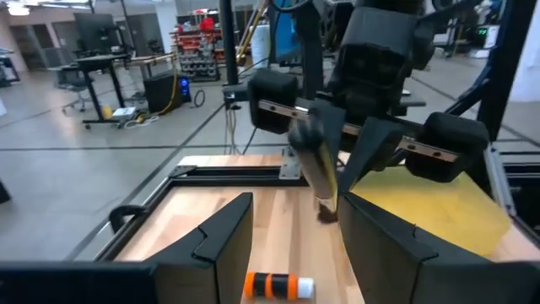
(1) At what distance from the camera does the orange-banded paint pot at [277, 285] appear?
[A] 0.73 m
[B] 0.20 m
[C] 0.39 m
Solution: C
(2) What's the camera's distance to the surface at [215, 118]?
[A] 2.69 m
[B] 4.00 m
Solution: B
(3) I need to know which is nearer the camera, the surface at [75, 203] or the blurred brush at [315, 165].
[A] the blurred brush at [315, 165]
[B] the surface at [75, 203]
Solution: A
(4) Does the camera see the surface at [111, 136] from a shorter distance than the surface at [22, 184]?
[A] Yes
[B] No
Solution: B
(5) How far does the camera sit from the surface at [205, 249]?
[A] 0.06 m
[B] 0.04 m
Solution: A
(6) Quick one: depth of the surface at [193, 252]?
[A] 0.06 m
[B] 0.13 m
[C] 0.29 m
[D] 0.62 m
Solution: A
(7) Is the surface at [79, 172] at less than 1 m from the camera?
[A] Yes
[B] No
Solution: B
